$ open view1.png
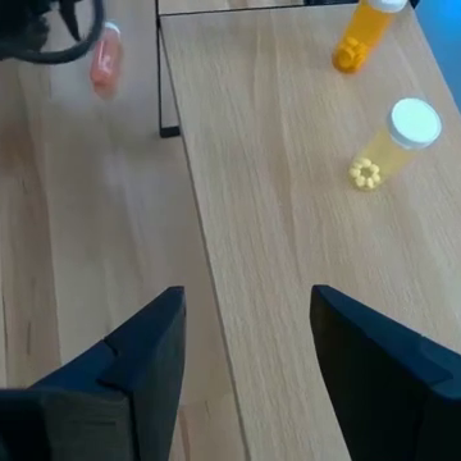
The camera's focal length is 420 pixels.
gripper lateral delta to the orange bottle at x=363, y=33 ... 3 in right.
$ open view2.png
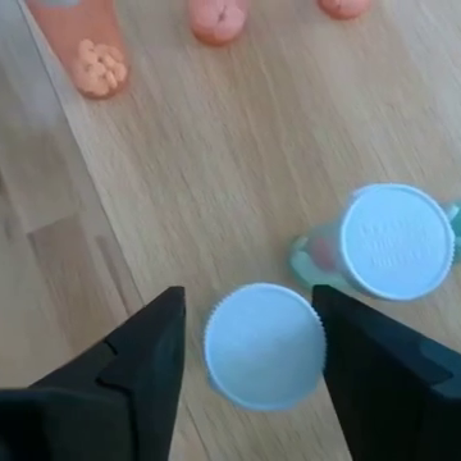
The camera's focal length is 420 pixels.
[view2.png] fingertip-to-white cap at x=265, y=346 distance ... 1 in.
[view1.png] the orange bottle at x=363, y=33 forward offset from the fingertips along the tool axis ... 8 in.
